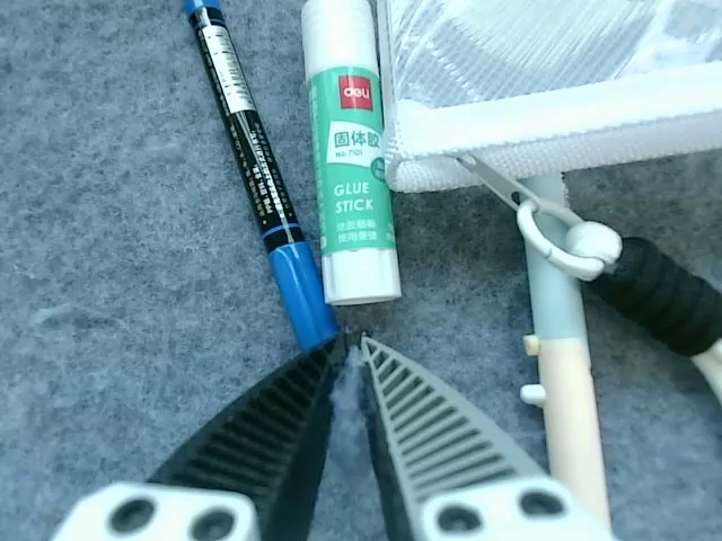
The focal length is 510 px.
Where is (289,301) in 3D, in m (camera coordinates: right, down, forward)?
(-0.020, 0.009, 0.140)

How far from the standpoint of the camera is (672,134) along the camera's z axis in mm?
111

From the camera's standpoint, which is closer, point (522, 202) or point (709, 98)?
point (709, 98)

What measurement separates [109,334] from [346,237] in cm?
8.1

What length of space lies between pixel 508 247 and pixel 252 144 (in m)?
0.08

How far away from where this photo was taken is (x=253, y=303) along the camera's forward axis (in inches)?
5.85

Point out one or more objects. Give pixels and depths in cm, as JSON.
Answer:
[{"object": "green glue stick", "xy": [354, 159], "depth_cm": 12.9}, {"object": "blue-capped black marker", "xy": [253, 168], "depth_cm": 14.8}]

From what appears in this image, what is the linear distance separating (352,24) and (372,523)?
0.13 metres

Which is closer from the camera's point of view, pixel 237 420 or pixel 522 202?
pixel 237 420

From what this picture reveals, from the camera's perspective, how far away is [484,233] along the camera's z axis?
14.3 centimetres

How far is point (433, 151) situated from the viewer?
0.12m

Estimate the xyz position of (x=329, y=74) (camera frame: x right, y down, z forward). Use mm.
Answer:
(-8, -51, 133)

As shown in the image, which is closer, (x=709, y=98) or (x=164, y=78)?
(x=709, y=98)

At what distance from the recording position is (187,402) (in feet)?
0.48

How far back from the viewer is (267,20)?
15.9 cm

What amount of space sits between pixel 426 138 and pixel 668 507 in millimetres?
110

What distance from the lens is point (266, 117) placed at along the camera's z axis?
6.11 inches

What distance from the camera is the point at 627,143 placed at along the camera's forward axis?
0.372 feet
